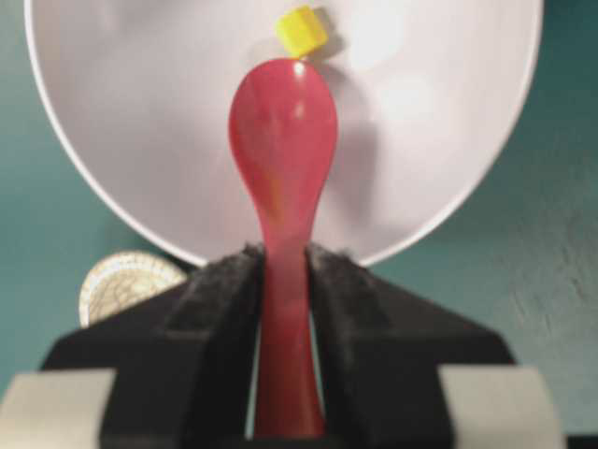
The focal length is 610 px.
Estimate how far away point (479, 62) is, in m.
0.20
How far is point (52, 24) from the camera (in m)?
0.19
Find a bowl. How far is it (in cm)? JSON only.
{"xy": [121, 123], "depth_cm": 21.5}
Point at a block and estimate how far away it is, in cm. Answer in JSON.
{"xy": [301, 29], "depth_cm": 22.6}
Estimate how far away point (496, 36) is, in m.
0.19
